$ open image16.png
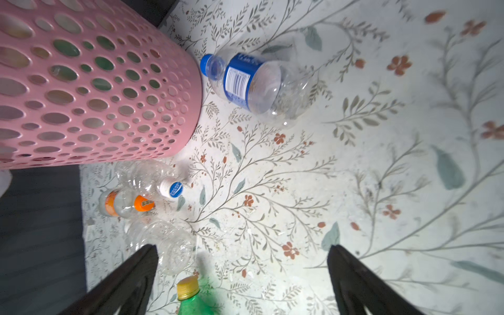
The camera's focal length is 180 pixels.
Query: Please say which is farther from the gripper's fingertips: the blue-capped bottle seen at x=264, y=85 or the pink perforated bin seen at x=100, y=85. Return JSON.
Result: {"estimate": "pink perforated bin"}
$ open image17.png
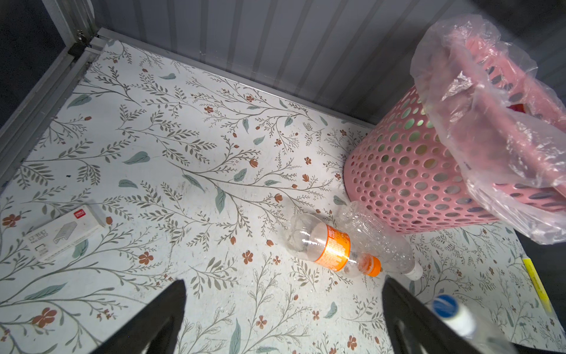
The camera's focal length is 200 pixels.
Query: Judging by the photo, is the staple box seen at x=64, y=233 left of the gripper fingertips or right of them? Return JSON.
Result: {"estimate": "left"}
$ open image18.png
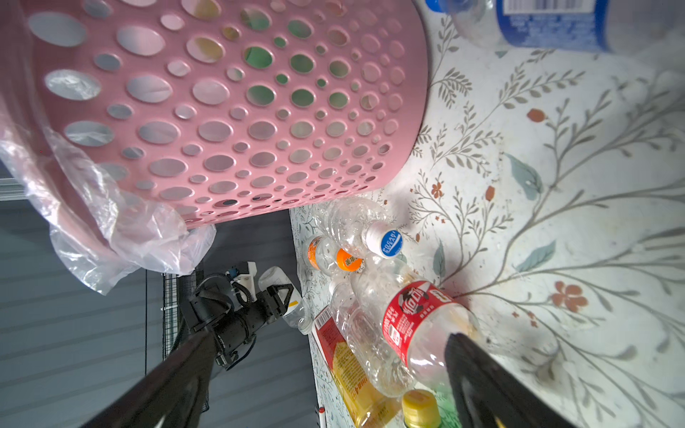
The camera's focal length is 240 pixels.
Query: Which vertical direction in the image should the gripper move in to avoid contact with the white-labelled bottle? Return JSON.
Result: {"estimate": "up"}
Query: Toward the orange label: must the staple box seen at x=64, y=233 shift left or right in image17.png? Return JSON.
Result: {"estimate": "right"}
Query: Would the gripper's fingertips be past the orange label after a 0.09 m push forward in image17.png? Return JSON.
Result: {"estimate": false}
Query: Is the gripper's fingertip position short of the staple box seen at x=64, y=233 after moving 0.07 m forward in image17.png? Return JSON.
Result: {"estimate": true}
